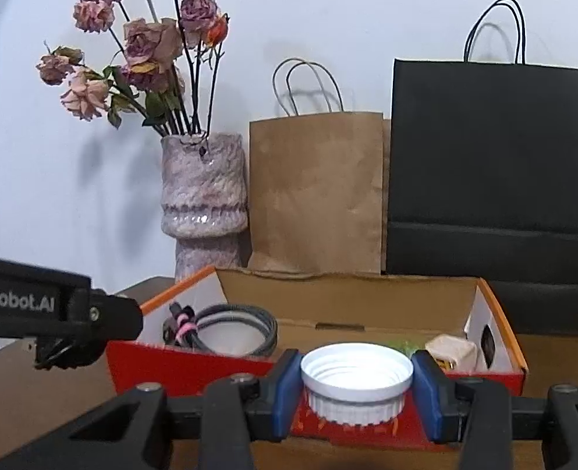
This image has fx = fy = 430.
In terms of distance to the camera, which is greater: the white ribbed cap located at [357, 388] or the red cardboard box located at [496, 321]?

the red cardboard box

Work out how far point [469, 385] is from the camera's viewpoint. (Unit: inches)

3.6in

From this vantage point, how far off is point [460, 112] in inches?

18.0in

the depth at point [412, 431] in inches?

10.6in

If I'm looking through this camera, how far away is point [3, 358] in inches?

16.8in

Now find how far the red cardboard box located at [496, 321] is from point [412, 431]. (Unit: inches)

5.3in

